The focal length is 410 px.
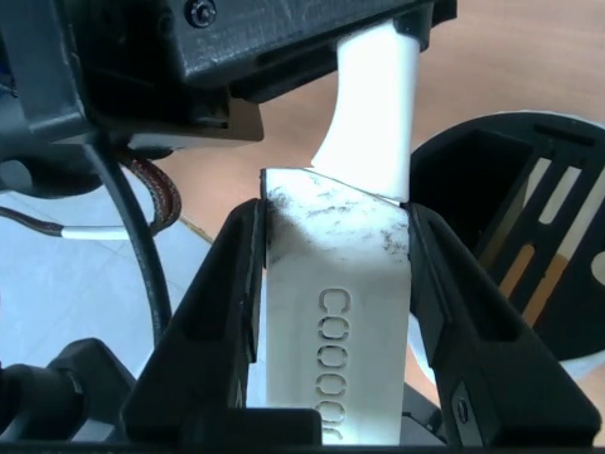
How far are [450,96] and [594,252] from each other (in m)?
0.370

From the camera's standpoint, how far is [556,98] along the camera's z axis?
0.469m

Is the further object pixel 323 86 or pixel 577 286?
pixel 323 86

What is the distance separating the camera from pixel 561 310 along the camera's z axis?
194 millimetres

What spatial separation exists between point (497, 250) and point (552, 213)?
35 millimetres

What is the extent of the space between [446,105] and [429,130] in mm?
45

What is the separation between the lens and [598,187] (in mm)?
215

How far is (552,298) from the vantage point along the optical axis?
0.199 metres

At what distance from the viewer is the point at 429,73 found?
0.550 m

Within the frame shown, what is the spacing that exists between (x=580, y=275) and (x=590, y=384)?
198 mm

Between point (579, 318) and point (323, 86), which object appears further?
point (323, 86)

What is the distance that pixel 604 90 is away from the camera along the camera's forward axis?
453 millimetres

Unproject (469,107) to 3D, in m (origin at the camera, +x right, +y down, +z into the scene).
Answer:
(0.204, -0.146, 0.504)

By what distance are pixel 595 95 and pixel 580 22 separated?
12.3 cm

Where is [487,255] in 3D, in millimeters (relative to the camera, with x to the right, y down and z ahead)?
(98, 15, 220)

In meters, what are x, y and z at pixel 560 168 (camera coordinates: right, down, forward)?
(0.142, -0.032, 0.227)

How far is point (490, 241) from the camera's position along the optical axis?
222 millimetres

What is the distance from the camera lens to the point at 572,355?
0.184 m

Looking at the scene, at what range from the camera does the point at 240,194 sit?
56.2 cm

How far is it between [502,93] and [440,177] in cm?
31.0
